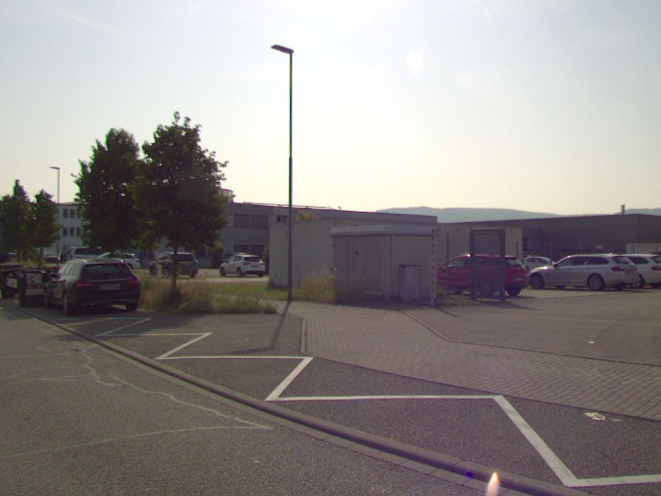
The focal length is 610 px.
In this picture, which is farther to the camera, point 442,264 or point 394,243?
point 394,243

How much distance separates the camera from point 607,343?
936 cm

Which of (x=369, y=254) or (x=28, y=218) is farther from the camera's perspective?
(x=28, y=218)

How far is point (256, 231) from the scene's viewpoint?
73.9 metres

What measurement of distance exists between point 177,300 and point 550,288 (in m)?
15.3

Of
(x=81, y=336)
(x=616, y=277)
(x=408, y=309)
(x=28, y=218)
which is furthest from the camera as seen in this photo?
(x=28, y=218)

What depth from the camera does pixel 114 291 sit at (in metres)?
17.0

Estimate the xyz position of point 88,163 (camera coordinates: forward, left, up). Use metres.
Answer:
(24.64, 9.15, 3.17)

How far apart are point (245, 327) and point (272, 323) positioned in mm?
759

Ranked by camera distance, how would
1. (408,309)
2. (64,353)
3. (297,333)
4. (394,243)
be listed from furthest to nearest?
(394,243)
(408,309)
(297,333)
(64,353)

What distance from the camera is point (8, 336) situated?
45.8ft

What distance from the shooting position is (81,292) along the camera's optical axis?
16546 millimetres

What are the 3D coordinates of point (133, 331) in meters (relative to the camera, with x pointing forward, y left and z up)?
(14.03, 4.26, -1.77)

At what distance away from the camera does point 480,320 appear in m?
13.5

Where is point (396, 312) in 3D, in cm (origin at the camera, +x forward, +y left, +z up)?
(1573, -174, -164)

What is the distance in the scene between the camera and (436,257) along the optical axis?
19243 mm

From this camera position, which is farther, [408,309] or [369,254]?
[369,254]

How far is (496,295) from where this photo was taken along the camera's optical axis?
1766 centimetres

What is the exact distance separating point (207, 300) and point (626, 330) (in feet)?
35.4

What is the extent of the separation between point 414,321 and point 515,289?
7.28 m

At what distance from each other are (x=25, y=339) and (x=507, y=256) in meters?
12.2

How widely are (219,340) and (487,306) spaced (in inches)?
334

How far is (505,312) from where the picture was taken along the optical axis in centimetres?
1536
